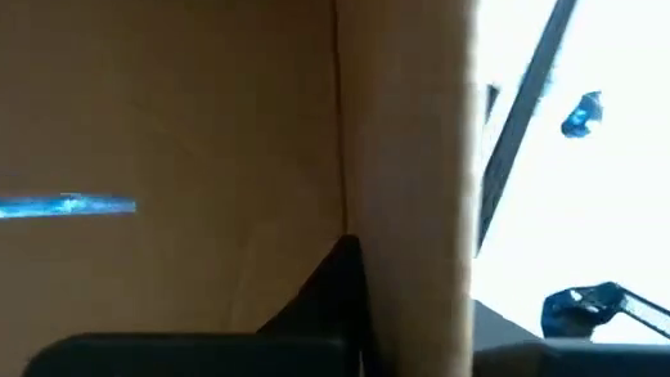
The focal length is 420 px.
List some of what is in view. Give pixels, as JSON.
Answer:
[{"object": "box", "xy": [407, 170]}]

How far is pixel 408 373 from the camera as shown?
0.065m

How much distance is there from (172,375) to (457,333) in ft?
0.108

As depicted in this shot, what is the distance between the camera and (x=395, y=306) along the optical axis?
7.2 centimetres

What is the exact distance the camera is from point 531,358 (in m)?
0.035

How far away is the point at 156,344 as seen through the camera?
35 millimetres

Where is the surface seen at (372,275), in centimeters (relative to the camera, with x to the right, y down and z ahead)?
(0.8, 1.8, 8.6)

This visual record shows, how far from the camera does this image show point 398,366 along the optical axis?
0.070 m

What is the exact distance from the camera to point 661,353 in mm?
36

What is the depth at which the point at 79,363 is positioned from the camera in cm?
3.5

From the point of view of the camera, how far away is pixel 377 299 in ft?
0.273

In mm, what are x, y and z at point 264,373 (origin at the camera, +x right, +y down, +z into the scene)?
(-6, 16, 35)
